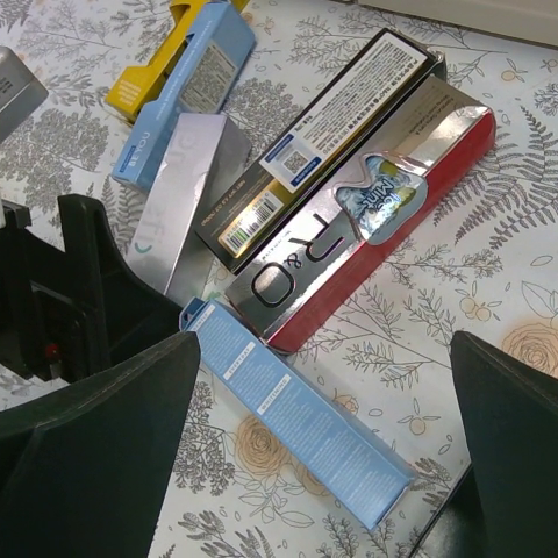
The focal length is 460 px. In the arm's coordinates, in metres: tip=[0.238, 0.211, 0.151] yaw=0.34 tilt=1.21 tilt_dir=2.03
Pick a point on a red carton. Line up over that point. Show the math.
Red carton: pixel (344, 249)
Going straight down, the gripper lands at: (397, 384)
Offset right in the image ≈ -0.019 m
Offset up in the image ≈ 0.072 m
Image right, in the arm's axes = (cos(yaw), sin(yaw)) = (cos(0.34), sin(0.34)) = (0.943, 0.333)
Image up, in the arm's axes = (-sin(yaw), cos(yaw)) = (-0.333, 0.943)
Move = offset right × image right + offset up × image up = -0.019 × (0.943, 0.333) + 0.072 × (-0.333, 0.943) = (-0.042, 0.062) m
Goal = tip + move = (0.238, 0.211) + (-0.042, 0.062) = (0.196, 0.273) m
Length of the move = √((-0.042)² + 0.062²) = 0.075 m
Lined up to begin with (within 0.02 m)? 0.075 ≥ 0.02, so no
